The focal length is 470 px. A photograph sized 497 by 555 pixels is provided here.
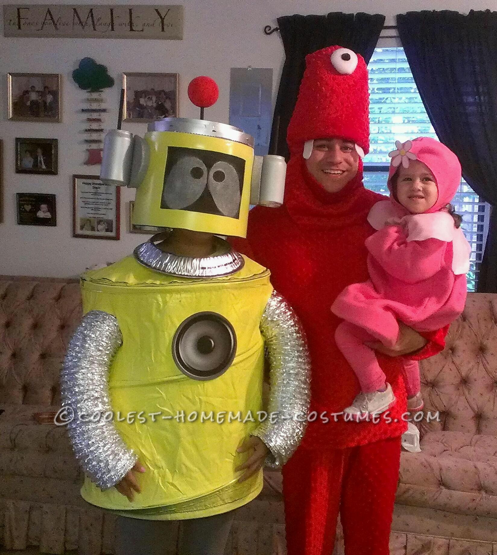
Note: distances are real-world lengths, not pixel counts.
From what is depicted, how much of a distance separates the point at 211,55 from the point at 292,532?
2202 millimetres

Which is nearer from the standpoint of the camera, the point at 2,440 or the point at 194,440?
the point at 194,440

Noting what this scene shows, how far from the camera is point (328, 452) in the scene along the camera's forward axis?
43.9 inches

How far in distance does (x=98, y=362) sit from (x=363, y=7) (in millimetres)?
2263

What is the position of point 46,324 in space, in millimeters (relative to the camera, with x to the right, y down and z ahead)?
(-880, 203, 2064)

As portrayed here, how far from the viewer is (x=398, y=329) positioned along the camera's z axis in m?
1.04

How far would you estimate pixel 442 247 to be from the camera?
1020 millimetres

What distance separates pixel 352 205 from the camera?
1.13m

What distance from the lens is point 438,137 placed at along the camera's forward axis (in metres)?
2.36

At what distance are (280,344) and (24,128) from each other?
2.29m

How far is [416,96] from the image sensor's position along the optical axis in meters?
2.48

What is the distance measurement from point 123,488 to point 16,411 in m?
1.24

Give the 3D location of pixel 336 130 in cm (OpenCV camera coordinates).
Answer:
(20, -34, 110)

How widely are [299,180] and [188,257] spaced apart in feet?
1.31

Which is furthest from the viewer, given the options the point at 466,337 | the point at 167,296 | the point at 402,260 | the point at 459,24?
the point at 459,24

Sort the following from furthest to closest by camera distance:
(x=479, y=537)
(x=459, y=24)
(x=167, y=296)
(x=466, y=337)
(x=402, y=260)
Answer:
(x=459, y=24) > (x=466, y=337) > (x=479, y=537) > (x=402, y=260) > (x=167, y=296)

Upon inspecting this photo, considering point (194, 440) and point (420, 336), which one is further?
point (420, 336)

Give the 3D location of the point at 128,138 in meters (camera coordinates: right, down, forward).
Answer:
(-0.23, -0.26, 0.89)

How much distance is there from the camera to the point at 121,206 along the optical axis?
2.56 m

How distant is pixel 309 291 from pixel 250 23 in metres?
1.88

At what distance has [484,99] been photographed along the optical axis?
2281mm

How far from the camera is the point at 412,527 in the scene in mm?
1536

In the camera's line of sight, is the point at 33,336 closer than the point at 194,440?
No
